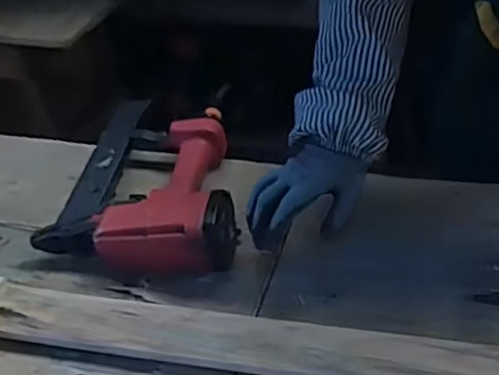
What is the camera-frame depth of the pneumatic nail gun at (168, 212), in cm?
81.4
